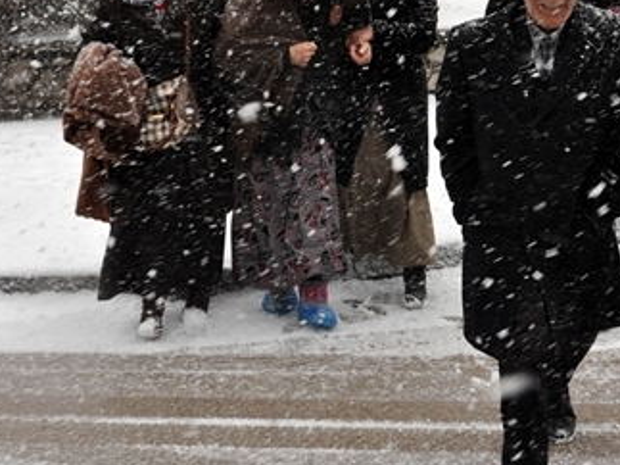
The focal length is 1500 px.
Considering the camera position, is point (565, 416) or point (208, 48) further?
point (208, 48)

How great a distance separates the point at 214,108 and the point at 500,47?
2.53 metres

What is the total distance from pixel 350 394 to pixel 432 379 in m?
0.38

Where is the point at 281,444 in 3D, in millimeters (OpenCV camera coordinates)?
(-105, 775, 5506)

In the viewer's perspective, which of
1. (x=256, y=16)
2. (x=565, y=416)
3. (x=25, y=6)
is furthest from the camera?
(x=25, y=6)

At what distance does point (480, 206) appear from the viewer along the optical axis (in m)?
4.60

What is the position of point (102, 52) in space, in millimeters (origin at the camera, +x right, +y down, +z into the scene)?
(-911, -789, 6615)

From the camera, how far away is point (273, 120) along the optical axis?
22.0ft

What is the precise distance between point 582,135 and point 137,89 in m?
2.59

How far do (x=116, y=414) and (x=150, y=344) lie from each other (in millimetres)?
925

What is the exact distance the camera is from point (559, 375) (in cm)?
505

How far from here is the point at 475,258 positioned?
4.66 meters

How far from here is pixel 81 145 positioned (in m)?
6.65

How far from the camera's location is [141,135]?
6675mm

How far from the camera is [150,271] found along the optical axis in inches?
267

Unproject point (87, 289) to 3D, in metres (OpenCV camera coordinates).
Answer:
(-1.12, 0.29, 7.63)

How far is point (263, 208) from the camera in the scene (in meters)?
6.87

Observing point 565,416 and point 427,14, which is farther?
point 427,14

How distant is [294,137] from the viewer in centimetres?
675

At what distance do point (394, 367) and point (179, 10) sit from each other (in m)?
1.85

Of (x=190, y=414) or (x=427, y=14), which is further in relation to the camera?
(x=427, y=14)

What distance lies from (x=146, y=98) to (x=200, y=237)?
69 centimetres

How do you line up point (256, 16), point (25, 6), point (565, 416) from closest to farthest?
1. point (565, 416)
2. point (256, 16)
3. point (25, 6)
